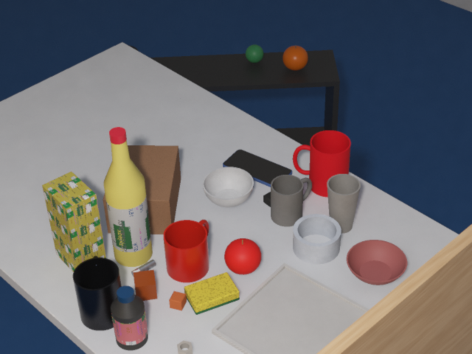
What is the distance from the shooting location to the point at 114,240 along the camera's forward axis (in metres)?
1.78

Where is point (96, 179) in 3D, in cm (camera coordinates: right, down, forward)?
(-30.5, 0.6, 202.0)

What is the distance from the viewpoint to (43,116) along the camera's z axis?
2.21 meters

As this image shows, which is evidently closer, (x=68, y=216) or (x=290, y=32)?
(x=68, y=216)

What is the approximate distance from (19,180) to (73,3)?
2.71 m

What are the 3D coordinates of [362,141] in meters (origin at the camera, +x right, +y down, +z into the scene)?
(0.499, -0.141, 3.649)

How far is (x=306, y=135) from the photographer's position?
10.335 ft

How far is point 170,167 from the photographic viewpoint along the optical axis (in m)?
1.90

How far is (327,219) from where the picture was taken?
183.0cm

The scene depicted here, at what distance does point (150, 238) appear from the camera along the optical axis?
1.80m

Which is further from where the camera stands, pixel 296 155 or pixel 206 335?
pixel 296 155

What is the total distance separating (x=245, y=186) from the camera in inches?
77.27

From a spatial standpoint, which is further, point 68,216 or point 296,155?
point 296,155

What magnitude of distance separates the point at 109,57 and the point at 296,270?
2.985 feet

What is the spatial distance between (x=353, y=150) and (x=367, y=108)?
0.29 metres

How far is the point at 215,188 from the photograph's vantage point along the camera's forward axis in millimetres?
1970

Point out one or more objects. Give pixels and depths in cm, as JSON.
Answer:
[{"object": "bottle", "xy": [127, 205], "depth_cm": 170.8}]

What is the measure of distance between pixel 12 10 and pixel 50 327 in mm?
2109
